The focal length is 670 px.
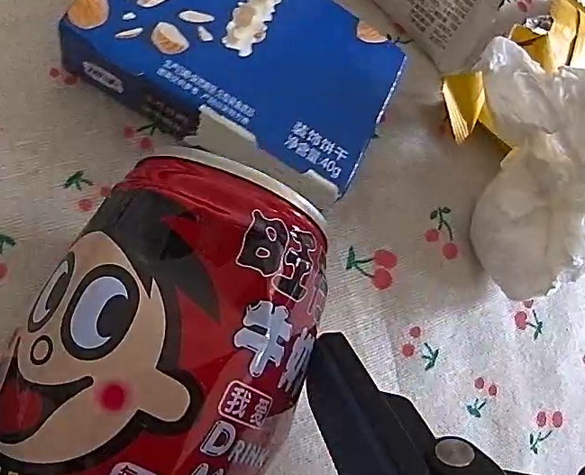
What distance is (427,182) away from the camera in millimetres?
188

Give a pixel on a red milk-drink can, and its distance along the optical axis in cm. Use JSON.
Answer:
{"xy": [151, 377], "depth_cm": 8.0}

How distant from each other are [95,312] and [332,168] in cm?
8.3

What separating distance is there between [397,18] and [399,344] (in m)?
0.118

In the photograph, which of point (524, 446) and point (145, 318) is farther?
point (524, 446)

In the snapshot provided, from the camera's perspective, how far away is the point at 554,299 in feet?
0.644

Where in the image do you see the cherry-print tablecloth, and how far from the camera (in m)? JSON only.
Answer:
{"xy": [575, 404], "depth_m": 0.189}

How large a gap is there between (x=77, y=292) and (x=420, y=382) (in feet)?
0.392

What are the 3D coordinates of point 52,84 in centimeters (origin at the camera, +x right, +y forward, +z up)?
(-7.2, 15.3, 4.7)

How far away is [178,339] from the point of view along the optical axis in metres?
0.083

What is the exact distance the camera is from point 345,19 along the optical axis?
164 mm

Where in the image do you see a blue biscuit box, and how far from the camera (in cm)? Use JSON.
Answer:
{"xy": [233, 52], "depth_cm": 14.8}

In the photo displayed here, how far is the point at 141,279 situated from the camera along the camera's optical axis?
86 millimetres

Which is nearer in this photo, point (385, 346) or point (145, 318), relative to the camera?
point (145, 318)

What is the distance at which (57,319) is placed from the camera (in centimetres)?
8.6

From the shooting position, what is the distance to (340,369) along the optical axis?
96mm

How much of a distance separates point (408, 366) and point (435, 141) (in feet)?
0.257

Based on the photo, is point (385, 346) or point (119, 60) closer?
point (119, 60)

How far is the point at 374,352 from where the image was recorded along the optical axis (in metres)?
0.167

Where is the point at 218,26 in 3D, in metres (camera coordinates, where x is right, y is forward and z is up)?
(-0.019, 0.148, 0.059)
